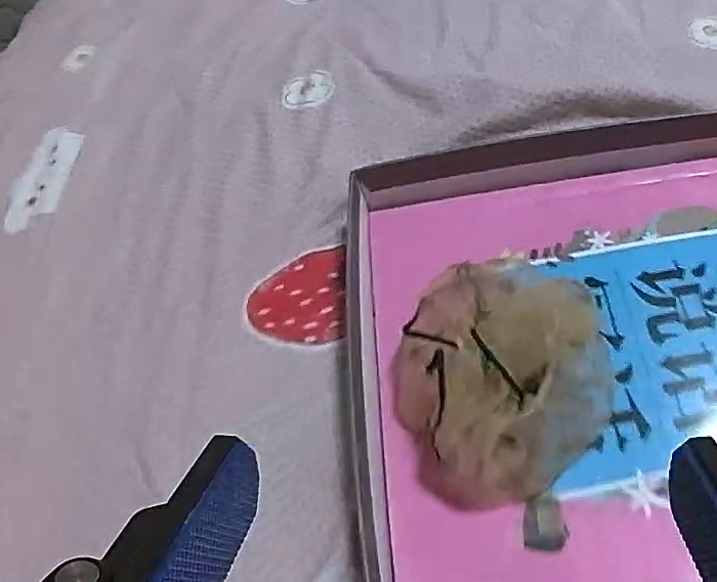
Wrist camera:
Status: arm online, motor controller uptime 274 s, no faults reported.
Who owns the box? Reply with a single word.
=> Unknown
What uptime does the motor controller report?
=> The motor controller reports an uptime of 274 s.
From where this photo was taken, how far away is the shallow grey-rimmed box at pixel (368, 394), in m? Just the number.
=> 0.268
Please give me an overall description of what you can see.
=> A shallow box with a pink interior sits on a pale pink patterned cloth. Inside it, a crumpled beige lump with a few dark lines on it rests beside a blue panel with dark Chinese characters. Two blue and black gripper jaws show at the bottom of the view.
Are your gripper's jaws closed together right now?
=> No, the two jaws are apart.
